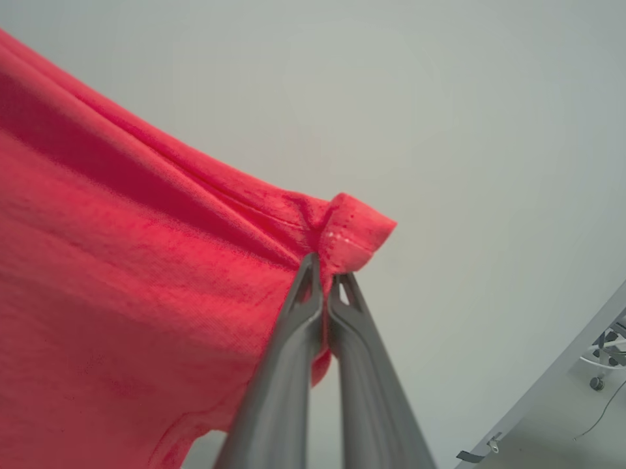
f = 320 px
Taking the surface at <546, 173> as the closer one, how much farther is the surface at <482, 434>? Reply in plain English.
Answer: The surface at <482, 434> is farther by 5.8 in.
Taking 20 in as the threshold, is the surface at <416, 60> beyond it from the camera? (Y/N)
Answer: N
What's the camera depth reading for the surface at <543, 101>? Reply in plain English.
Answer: 11.1 in, roughly.
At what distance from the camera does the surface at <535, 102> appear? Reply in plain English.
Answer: Looks like 11.1 in.
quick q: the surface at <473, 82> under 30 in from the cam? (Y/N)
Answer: Y
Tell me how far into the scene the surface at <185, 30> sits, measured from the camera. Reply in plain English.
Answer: The camera is 12.6 in from the surface at <185, 30>.
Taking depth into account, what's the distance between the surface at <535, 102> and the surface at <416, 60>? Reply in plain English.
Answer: I get 4.5 in.
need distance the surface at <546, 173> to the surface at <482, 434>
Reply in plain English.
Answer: Looks like 15.0 in.
